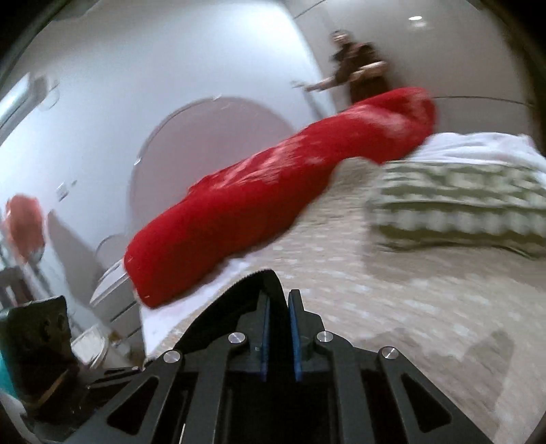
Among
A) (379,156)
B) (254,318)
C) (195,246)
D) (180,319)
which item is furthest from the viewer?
(379,156)

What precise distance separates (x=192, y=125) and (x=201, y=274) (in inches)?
45.46

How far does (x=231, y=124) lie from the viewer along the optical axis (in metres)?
1.360

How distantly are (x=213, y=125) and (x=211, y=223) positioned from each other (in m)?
1.151

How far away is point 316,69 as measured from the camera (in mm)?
1730

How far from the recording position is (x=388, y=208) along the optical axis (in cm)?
29.4

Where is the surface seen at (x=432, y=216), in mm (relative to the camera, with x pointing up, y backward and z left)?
(38, -249, -238)

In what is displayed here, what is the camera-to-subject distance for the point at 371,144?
57.5 cm

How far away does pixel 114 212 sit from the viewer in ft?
3.512

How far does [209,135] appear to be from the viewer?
126.8 cm

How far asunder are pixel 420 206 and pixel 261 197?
350mm

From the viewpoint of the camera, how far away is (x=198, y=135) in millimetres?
1218

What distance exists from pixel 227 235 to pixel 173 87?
1.384 metres

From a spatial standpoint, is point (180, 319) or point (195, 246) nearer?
point (180, 319)

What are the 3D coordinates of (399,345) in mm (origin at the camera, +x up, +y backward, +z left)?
(-122, -196, -149)

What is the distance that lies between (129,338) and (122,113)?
4.677ft

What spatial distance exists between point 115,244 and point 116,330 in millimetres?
568

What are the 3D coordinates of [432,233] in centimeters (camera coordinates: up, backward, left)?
(1.4, -26.1, -24.7)

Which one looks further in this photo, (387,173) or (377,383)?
(387,173)

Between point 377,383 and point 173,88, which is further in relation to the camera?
point 173,88

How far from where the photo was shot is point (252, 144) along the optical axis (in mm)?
1489

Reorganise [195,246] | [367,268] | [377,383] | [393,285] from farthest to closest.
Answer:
1. [195,246]
2. [367,268]
3. [393,285]
4. [377,383]

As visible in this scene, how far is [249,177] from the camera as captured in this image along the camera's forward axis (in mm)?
531
